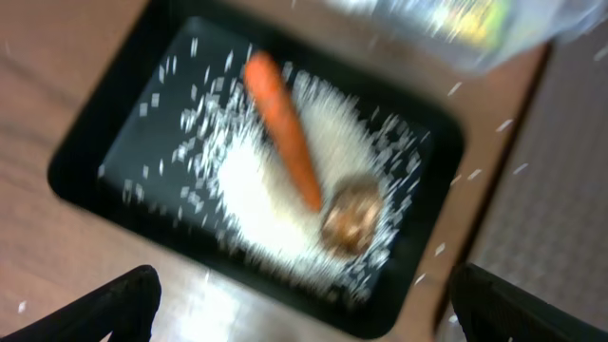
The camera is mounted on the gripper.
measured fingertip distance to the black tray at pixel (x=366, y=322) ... 0.181 meters
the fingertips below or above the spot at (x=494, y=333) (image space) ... above
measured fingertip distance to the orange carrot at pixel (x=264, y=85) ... 0.182 meters
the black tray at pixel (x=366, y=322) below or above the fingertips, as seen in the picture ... below
